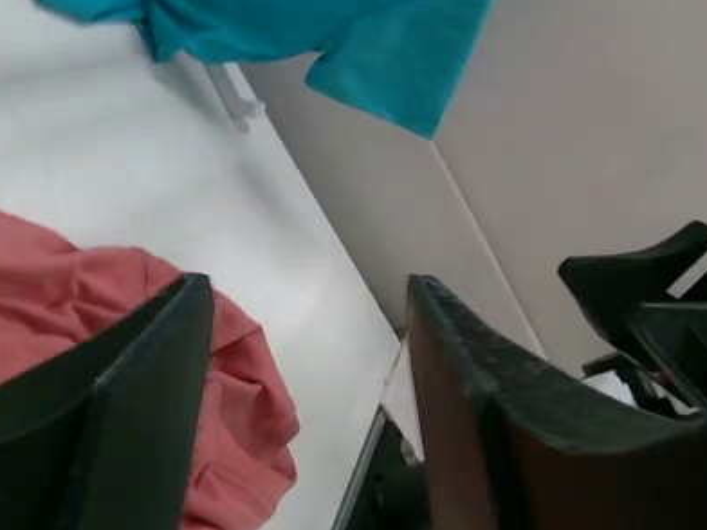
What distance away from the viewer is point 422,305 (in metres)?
0.126

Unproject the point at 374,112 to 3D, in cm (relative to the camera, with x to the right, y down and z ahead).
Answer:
(1.9, -14.3, 65.5)

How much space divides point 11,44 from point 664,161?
64.5 centimetres

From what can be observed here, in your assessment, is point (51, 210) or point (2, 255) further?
point (51, 210)

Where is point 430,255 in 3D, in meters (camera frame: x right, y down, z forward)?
(0.095, -0.013, 0.889)

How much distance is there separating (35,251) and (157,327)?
33.1 cm

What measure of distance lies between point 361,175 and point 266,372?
1.380 ft

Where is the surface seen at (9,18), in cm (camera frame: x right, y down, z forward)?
(-24.6, -17.6, 48.4)

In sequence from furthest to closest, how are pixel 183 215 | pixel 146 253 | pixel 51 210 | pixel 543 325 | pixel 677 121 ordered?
pixel 543 325
pixel 677 121
pixel 183 215
pixel 146 253
pixel 51 210

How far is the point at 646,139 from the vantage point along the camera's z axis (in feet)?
2.502

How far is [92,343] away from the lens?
0.103m

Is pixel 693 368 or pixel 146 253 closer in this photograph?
pixel 693 368

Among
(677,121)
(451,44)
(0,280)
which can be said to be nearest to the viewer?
(0,280)

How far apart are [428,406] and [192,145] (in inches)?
21.80

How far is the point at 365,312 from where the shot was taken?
820 mm

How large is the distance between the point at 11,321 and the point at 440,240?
1.909 feet

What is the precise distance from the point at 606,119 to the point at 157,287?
52.9cm

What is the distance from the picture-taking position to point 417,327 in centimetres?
13.0

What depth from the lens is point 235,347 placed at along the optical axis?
0.500 m

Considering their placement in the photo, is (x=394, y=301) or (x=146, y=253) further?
(x=394, y=301)

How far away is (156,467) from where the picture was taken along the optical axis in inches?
4.12

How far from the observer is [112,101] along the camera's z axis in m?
0.553

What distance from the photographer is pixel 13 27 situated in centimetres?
48.4
